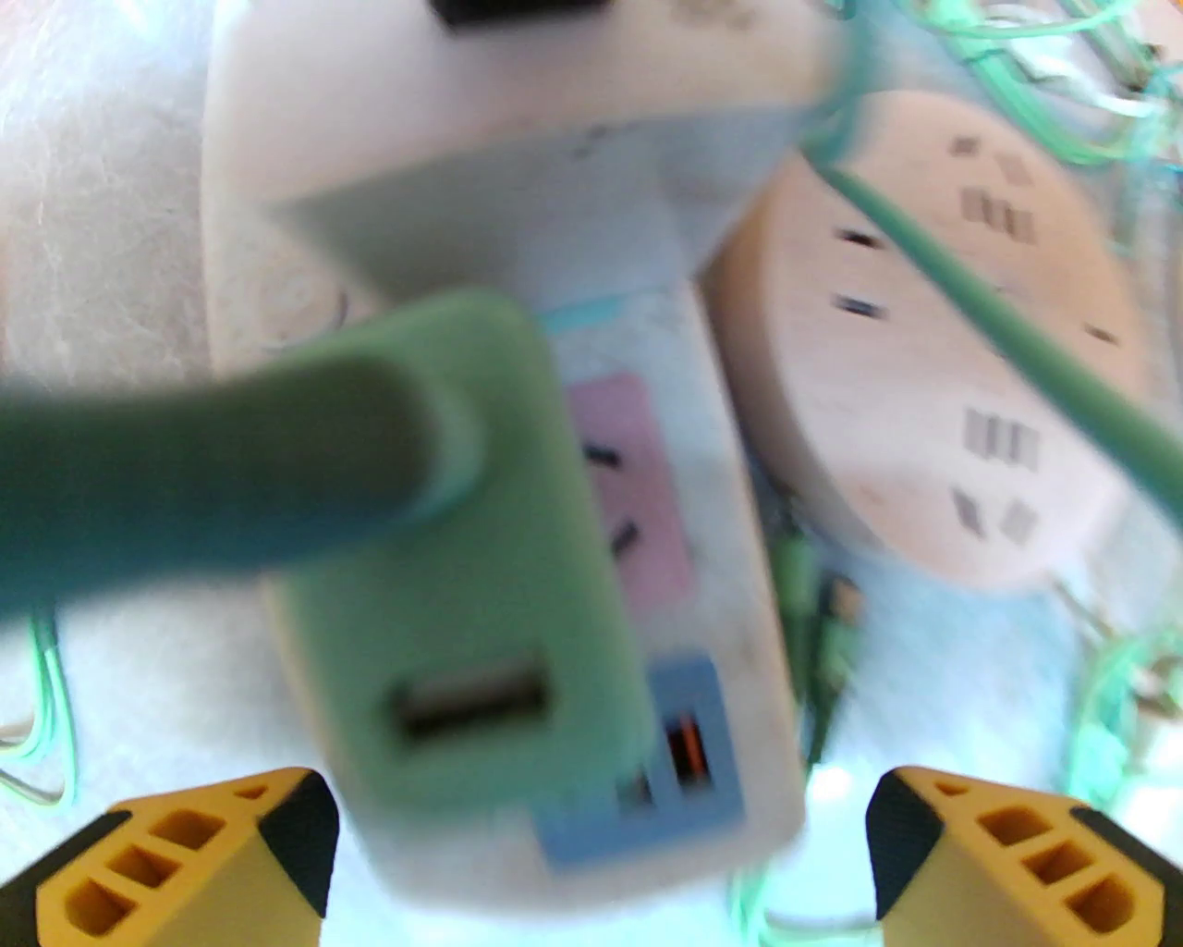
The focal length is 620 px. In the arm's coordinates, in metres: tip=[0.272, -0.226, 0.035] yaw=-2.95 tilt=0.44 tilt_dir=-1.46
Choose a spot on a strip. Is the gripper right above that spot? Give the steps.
Strip: at (712, 519)
Going straight down, the gripper lands at: (552, 781)
Offset right in the image ≈ 0.023 m
Offset up in the image ≈ 0.042 m
Image right, in the arm's axes = (cos(yaw), sin(yaw)) = (cos(-2.95), sin(-2.95)) = (-0.982, -0.190)
Image up, in the arm's axes = (-sin(yaw), cos(yaw)) = (0.190, -0.982)
Move = offset right × image right + offset up × image up = 0.023 × (-0.982, -0.190) + 0.042 × (0.190, -0.982) = (-0.015, -0.046) m
New position = tip + move = (0.272, -0.226) + (-0.015, -0.046) = (0.257, -0.272) m
Length of the move = √((-0.015)² + (-0.046)²) = 0.048 m
Lined up (within 0.02 m)? 0.048 ≥ 0.02, so no
